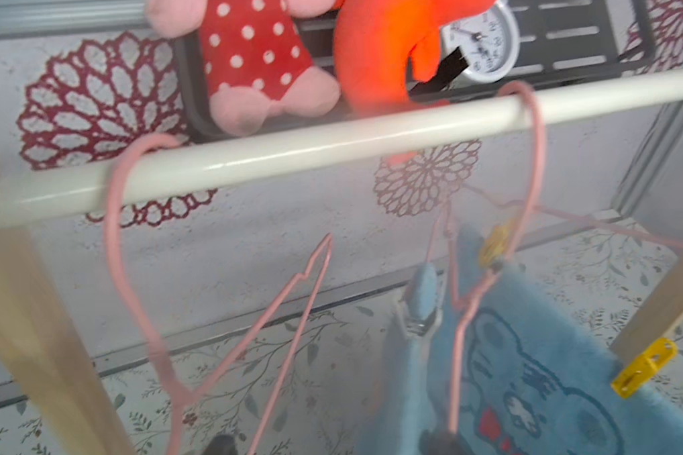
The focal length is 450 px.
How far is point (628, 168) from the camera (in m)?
0.804
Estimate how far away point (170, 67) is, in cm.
40.9
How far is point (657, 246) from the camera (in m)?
0.753
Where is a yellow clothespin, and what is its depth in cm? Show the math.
Position in the image: (663, 349)
Opposite edges: (616, 392), (673, 342)
Size in pixels = √((673 - 616)² + (392 - 342)²) = 76 px
Physical size ≈ 5.3 cm
Depth = focal length × physical size / size in pixels = 450 × 5.3 / 76 = 31.4 cm
